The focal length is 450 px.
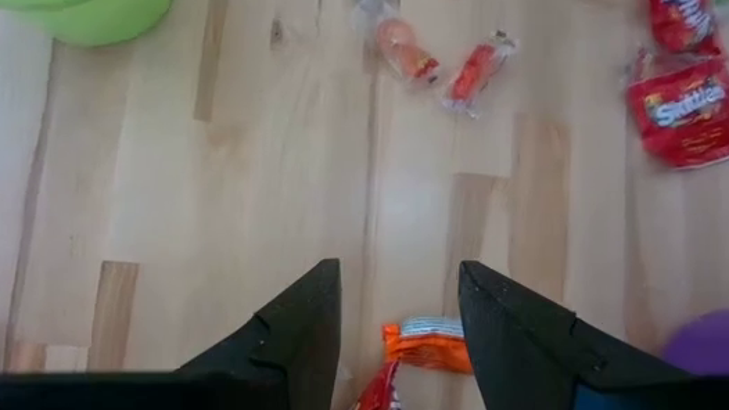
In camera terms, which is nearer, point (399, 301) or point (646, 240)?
point (399, 301)

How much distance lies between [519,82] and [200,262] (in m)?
0.25

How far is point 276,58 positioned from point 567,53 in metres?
0.21

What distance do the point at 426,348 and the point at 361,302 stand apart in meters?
0.05

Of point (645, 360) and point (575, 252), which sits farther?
point (575, 252)

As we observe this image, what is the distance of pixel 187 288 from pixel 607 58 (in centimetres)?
33.9

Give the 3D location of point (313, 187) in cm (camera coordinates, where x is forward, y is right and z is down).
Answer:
(29.8, -3.4, -1.2)

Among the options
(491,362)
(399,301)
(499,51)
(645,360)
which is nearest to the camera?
(645,360)

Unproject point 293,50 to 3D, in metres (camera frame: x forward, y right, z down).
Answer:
(0.306, -0.049, -0.106)

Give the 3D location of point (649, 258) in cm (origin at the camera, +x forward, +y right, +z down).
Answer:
(31.9, 20.3, 3.8)

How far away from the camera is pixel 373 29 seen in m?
0.31

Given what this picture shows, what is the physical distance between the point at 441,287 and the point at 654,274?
0.513 ft

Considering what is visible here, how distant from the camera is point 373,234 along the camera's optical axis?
11.78 inches

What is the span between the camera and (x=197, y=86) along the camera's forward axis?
0.30m

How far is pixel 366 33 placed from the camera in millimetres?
313

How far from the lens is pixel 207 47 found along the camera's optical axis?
0.984 feet

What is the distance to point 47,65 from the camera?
28.7cm

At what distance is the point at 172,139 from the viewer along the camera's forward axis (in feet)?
0.95

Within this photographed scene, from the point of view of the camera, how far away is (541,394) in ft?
0.23

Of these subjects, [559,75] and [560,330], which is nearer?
[560,330]

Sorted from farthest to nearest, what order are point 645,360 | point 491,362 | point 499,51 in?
1. point 499,51
2. point 491,362
3. point 645,360

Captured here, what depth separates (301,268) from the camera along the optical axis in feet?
0.96

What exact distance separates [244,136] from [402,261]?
0.13 m
